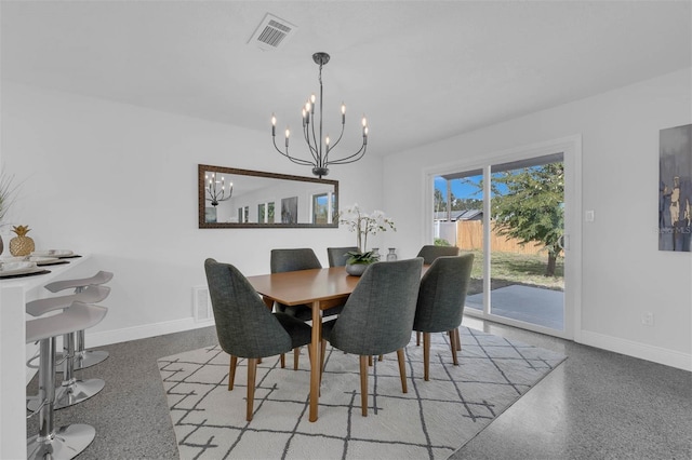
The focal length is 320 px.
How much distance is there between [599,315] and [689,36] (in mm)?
2229

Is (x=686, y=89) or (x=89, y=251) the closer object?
(x=686, y=89)

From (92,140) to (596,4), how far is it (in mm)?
3952

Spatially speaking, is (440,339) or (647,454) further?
(440,339)

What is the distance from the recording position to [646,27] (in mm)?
1943

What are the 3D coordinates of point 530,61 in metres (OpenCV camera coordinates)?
(1.35, -1.24, 2.31)

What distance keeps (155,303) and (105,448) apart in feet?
6.09

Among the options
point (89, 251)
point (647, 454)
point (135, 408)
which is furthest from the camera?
point (89, 251)

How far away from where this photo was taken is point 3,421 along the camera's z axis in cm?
114

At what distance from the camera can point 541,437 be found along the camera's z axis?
1.65 metres

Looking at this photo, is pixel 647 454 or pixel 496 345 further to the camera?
pixel 496 345

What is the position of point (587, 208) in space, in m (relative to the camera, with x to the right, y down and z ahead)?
(2.28, -0.20, 2.98)

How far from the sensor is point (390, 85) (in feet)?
8.83

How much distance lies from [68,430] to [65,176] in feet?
7.17

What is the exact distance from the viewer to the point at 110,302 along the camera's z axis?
3012 mm

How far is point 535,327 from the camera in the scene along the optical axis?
335 centimetres

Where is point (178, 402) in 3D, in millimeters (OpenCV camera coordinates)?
(-1044, 1078, 1972)

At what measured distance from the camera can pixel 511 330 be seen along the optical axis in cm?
339

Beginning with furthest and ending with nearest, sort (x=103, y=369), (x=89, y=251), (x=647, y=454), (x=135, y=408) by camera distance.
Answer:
(x=89, y=251)
(x=103, y=369)
(x=135, y=408)
(x=647, y=454)

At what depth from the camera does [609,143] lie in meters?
2.84

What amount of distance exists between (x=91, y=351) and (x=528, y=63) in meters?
4.29

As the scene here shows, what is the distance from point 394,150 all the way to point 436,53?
2610mm

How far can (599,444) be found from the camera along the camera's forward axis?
160 centimetres
